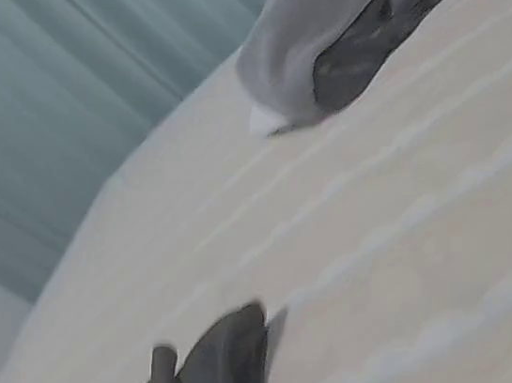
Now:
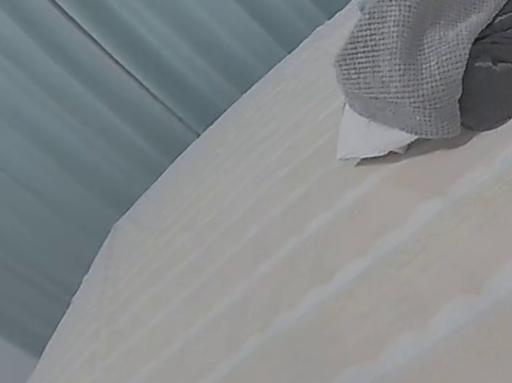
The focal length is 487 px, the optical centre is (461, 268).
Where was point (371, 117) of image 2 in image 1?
[262, 105]
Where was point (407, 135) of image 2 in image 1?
[284, 118]
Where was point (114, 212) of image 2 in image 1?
[105, 171]
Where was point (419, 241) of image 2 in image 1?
[275, 190]
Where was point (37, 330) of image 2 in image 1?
[33, 279]
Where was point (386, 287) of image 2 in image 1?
[252, 219]
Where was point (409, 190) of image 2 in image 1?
[282, 156]
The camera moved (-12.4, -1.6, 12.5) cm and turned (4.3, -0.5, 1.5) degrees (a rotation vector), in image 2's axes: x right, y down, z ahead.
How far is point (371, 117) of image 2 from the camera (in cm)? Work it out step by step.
Same point in image 1: (262, 105)
Lens distortion: too large to triangulate
Depth by eye ≈ 29.4 cm
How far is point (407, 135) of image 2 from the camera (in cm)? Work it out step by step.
Same point in image 1: (284, 118)
Lens distortion: too large to triangulate
Depth by eye ≈ 28.9 cm
